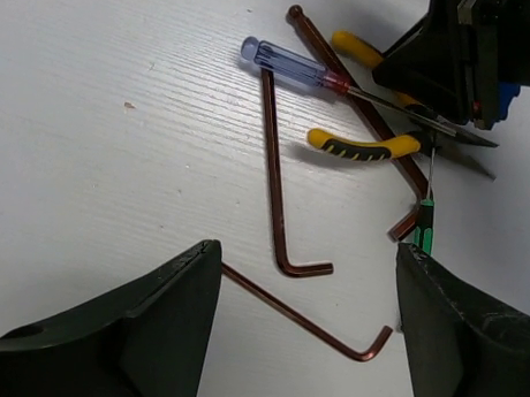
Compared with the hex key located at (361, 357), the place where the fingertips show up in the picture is higher.
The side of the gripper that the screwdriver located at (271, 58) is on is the left.
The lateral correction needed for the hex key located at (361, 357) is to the right.
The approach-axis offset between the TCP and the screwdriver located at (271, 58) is 7 in.
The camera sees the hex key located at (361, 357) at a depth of 13 in.
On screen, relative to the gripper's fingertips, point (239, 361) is lower.
